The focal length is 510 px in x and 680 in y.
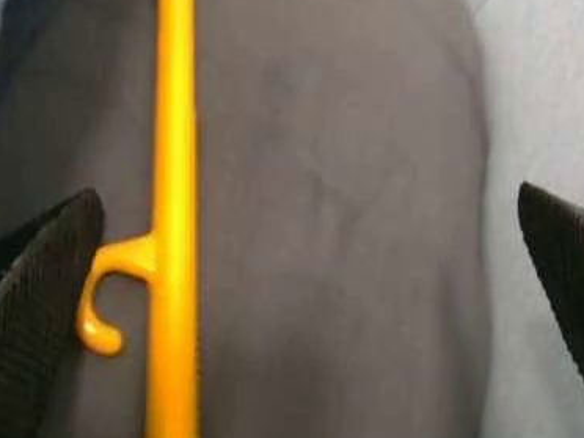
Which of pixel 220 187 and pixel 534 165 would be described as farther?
pixel 534 165

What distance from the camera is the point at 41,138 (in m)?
0.133

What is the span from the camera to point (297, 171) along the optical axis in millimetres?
170

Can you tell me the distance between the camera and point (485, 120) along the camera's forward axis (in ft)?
0.828

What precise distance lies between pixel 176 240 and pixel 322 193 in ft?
0.195

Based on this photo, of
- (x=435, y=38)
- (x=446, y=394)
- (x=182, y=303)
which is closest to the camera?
(x=182, y=303)

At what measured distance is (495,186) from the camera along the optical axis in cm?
23.7

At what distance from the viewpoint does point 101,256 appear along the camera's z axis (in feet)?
0.410

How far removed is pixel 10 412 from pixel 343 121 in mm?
135

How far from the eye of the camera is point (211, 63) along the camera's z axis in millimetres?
169

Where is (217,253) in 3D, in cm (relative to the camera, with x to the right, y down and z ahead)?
(-2.2, 0.7, 14.7)

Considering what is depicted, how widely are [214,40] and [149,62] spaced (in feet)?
0.085

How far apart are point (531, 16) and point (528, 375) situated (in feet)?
0.468

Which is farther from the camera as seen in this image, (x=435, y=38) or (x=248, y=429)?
(x=435, y=38)

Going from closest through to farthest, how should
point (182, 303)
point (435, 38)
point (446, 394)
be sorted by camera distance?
point (182, 303) → point (446, 394) → point (435, 38)

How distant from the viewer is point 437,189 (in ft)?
0.660

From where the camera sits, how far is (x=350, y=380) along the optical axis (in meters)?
0.151

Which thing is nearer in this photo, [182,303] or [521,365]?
[182,303]

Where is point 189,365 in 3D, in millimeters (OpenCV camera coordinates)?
(-24, 26, 118)

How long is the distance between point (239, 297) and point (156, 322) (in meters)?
0.030

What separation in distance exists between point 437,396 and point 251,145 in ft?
0.279

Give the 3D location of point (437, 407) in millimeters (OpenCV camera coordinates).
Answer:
(46, 45, 165)

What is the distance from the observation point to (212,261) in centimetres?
14.5
